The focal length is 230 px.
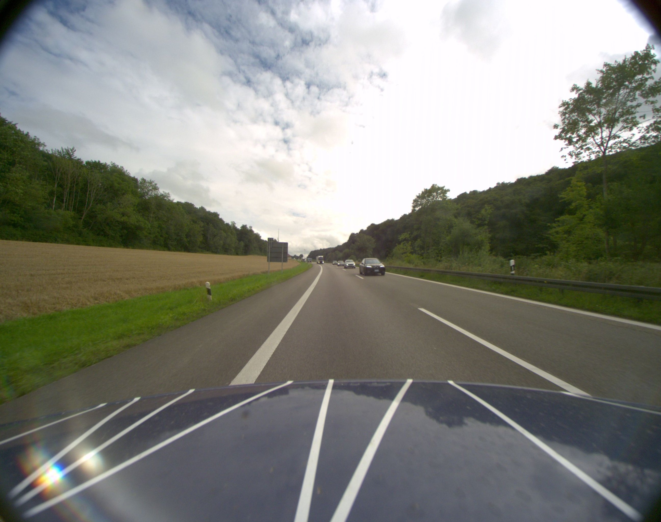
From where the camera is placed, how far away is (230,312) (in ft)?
26.4

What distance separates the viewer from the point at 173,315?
7173 millimetres

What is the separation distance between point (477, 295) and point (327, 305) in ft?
21.5

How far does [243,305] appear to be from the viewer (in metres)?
8.99

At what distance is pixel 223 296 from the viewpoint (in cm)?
1055

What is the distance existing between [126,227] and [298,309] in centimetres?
8963

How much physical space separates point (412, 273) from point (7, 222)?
253 ft

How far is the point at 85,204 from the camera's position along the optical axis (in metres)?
64.6

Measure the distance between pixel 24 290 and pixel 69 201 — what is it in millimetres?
83052

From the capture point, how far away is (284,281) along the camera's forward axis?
19.1 meters

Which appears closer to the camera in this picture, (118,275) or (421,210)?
(118,275)

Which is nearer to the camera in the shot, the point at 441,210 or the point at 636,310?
the point at 636,310

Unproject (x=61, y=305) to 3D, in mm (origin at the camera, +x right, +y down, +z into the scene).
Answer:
(-9714, 1526, 8346)

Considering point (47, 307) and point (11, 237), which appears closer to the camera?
point (47, 307)

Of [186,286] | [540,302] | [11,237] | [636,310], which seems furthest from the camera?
[11,237]

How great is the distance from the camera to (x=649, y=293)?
6132mm

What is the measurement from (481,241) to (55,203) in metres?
91.8

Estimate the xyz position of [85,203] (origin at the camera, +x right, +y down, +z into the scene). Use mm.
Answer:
(-68774, -16769, 64662)

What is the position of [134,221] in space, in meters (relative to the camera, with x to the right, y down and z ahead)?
(-56.97, -12.18, 66.90)

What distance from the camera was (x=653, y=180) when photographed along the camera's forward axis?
16411 mm

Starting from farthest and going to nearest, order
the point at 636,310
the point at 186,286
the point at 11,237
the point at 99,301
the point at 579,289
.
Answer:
the point at 11,237, the point at 186,286, the point at 99,301, the point at 579,289, the point at 636,310

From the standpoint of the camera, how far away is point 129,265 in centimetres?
2354

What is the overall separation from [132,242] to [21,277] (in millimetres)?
77725
